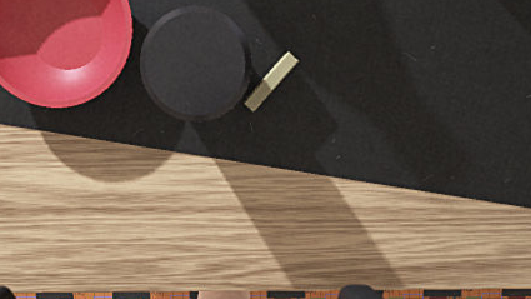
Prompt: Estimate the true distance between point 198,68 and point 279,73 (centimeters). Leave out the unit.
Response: 10.5

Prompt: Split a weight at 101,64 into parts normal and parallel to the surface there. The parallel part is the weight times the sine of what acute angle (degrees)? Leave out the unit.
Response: 39

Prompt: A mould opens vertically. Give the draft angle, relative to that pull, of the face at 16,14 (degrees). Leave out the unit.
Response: 54

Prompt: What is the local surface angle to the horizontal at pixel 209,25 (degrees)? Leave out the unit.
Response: 0

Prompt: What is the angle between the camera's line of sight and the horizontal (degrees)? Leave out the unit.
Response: 83

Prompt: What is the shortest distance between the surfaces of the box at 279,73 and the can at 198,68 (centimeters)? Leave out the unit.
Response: 0.5

